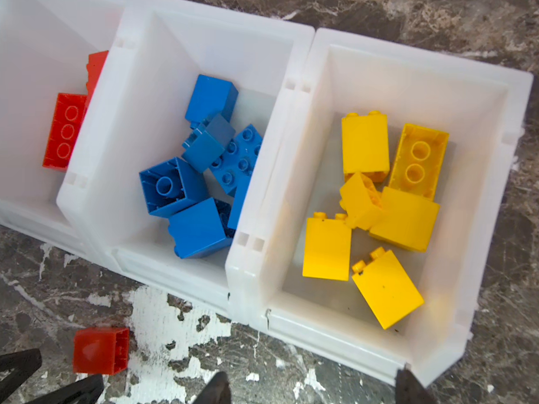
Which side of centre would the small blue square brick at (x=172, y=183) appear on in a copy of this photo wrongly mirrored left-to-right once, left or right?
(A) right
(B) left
A
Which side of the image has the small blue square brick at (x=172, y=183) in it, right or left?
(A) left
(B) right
A
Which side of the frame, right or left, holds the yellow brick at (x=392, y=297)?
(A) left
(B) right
B
